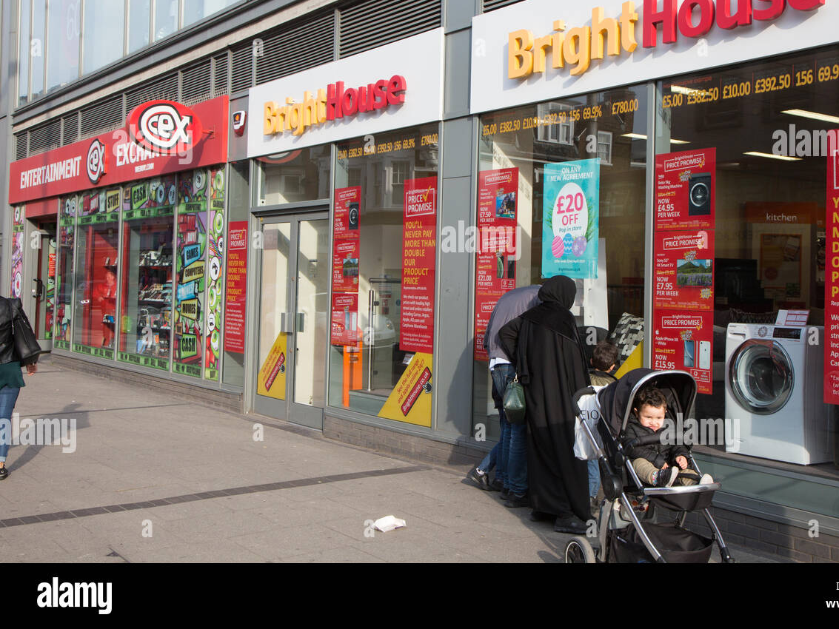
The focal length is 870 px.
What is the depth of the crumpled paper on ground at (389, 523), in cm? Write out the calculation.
Edges: (373, 528), (404, 519)
Actual span: about 23.4 cm
Span in pixels = sqrt((404 - 373)^2 + (528 - 519)^2) = 32 px
Distance = focal length * actual span / span in pixels = 870 * 23.4 / 32 = 636.2 cm
